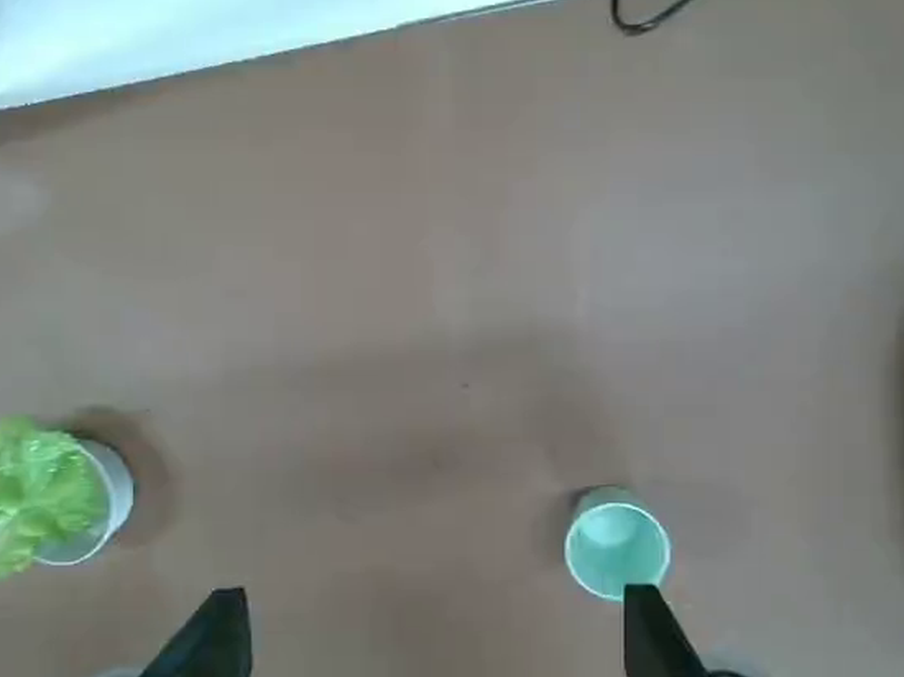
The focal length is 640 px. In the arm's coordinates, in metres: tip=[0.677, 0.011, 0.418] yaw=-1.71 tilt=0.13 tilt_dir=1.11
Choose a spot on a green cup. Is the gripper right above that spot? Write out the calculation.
Green cup: at (618, 546)
Going straight down, the gripper lands at: (527, 393)
Error right in the image ≈ 0.080 m
Error up in the image ≈ -0.133 m
Image right, in the arm's axes = (cos(yaw), sin(yaw)) = (cos(-1.71), sin(-1.71)) = (-0.139, -0.990)
Image up, in the arm's axes = (-sin(yaw), cos(yaw)) = (0.990, -0.139)
Move = error right · image right + error up · image up = 0.080 · (-0.139, -0.990) + (-0.133) · (0.990, -0.139) = (-0.143, -0.061) m
New position = tip + move = (0.677, 0.011) + (-0.143, -0.061) = (0.534, -0.050) m
Distance to move = √((-0.143)² + (-0.061)²) = 0.155 m
Lined up (within 0.02 m)? 0.155 ≥ 0.02, so no
